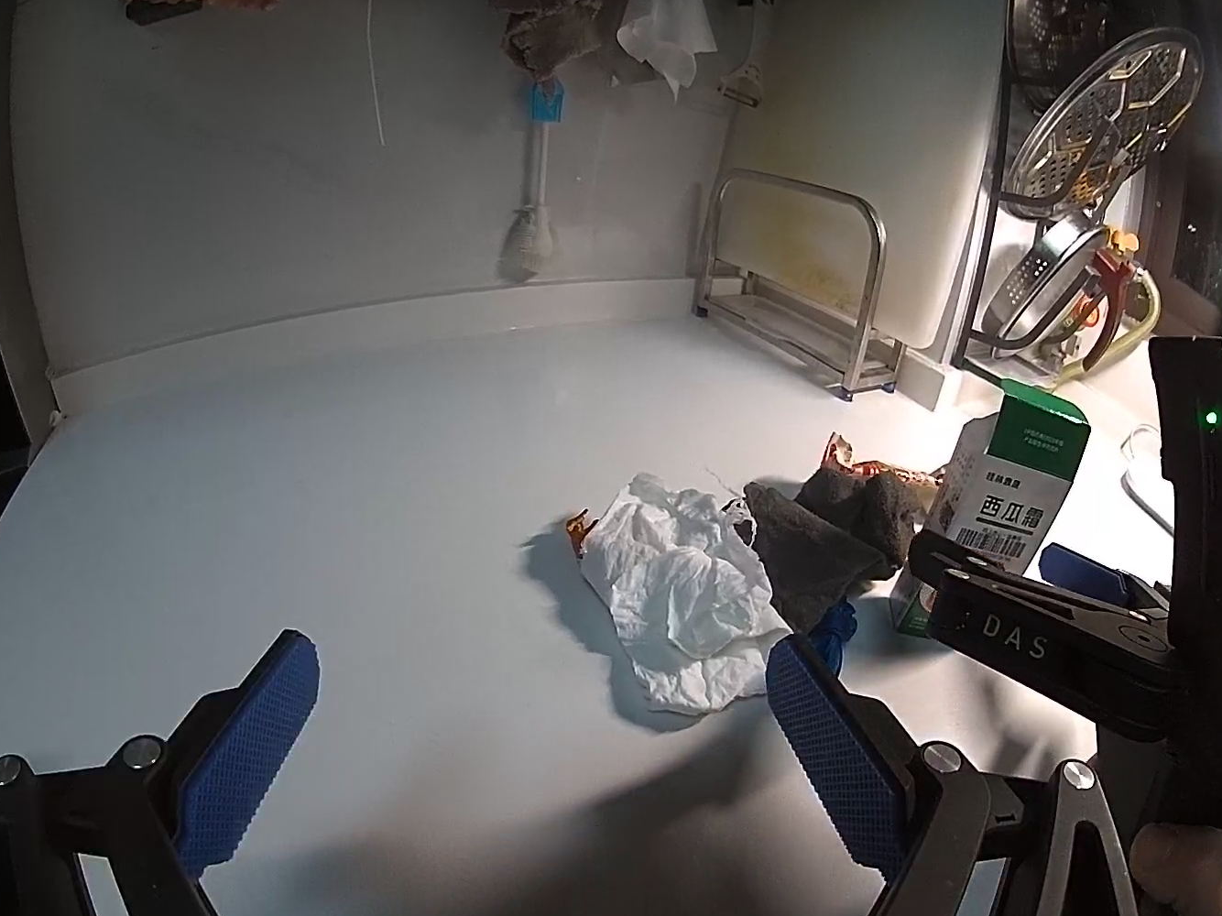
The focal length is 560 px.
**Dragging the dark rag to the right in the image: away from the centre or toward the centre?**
away from the centre

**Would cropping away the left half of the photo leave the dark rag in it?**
yes

